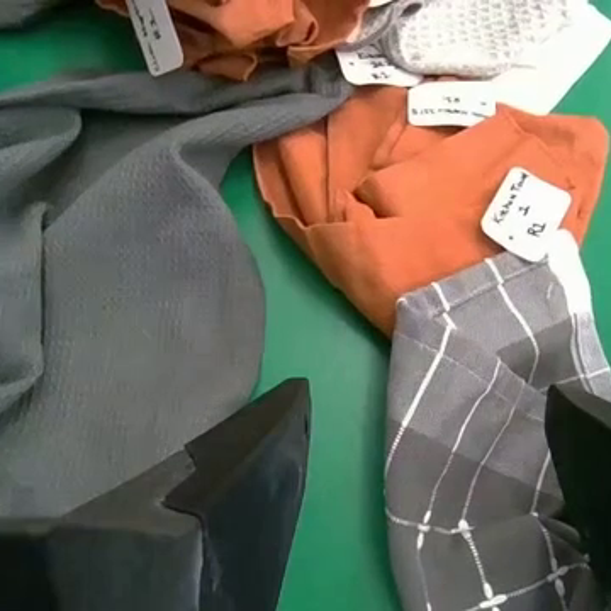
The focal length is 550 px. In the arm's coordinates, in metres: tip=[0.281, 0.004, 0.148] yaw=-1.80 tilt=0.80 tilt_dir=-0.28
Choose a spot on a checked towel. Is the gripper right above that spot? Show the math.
Checked towel: pixel (493, 442)
Going straight down, the gripper lands at: (396, 479)
Error right in the image ≈ 0.045 m
Error up in the image ≈ 0.021 m
Image right, in the arm's axes = (cos(yaw), sin(yaw)) = (cos(-1.80), sin(-1.80)) = (-0.227, -0.974)
Image up, in the arm's axes = (-sin(yaw), cos(yaw)) = (0.974, -0.227)
Move = error right × image right + error up × image up = 0.045 × (-0.227, -0.974) + 0.021 × (0.974, -0.227) = (0.010, -0.049) m
Goal = tip + move = (0.281, 0.004) + (0.010, -0.049) = (0.291, -0.045) m
Distance to move = √(0.010² + (-0.049)²) = 0.050 m
Lined up (within 0.02 m)? 0.050 ≥ 0.02, so no
